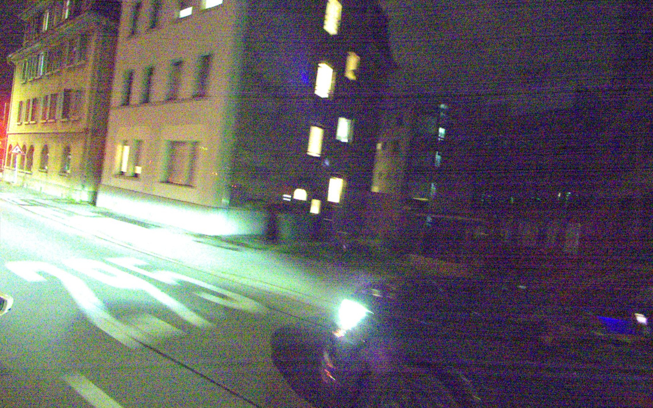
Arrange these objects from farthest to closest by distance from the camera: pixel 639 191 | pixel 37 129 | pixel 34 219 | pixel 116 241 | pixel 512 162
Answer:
pixel 512 162, pixel 37 129, pixel 639 191, pixel 34 219, pixel 116 241

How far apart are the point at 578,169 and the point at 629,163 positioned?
3867 cm

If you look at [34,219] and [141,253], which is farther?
[34,219]

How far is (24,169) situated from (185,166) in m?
21.4

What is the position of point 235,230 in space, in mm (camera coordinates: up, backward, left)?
(-590, -12188, 3342)

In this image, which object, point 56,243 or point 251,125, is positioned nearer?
point 56,243

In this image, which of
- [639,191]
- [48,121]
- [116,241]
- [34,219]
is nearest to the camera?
[116,241]

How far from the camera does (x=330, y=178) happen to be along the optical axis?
16606 millimetres

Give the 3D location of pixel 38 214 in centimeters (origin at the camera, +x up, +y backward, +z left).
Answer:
(-6, -1215, 1046)

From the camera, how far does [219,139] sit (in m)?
11.3

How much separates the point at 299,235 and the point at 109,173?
11.2 meters

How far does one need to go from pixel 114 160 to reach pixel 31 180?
12.7 metres

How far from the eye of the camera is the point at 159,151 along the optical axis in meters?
13.6

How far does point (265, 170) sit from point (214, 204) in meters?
2.57

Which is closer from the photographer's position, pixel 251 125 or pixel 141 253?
pixel 141 253

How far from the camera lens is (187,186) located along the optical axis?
12.2m

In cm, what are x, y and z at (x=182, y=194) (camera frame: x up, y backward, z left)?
(68, -1250, 543)

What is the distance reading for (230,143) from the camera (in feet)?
38.2

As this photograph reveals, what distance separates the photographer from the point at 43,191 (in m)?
21.7

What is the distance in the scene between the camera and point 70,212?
13.3 metres

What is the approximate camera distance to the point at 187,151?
41.7ft

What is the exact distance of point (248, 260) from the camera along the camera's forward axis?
8.01 meters

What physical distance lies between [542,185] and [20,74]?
192ft
